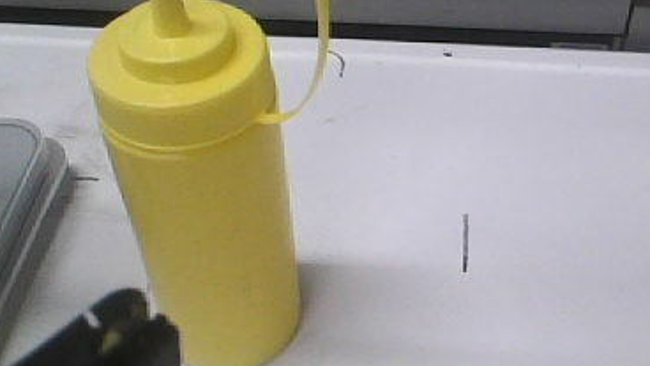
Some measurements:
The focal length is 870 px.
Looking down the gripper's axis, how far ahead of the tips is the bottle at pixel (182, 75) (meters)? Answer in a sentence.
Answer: The along-axis distance from the fingertips to the bottle at pixel (182, 75) works out to 0.173 m.
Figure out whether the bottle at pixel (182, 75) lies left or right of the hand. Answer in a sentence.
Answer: With respect to the fingers, the bottle at pixel (182, 75) is located on the left.
